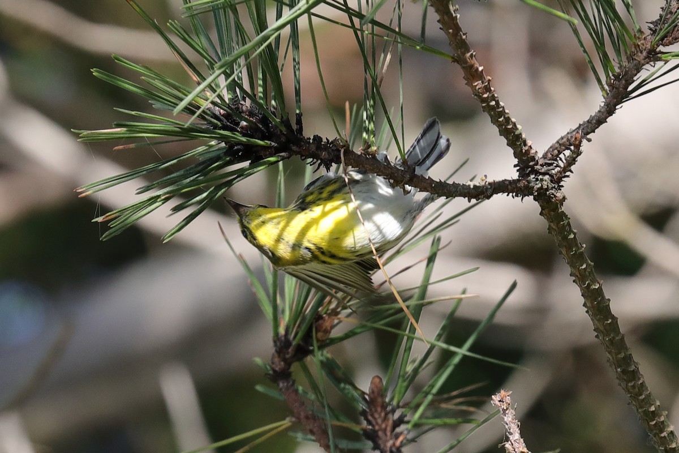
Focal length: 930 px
| less depth (the bird vs the surface at (240, 152)) | The surface at (240, 152) |
| the surface at (278, 128)/the surface at (385, 213) closer to camera | The surface at (278, 128) |
| the surface at (428, 141) camera range | 46.6 centimeters |
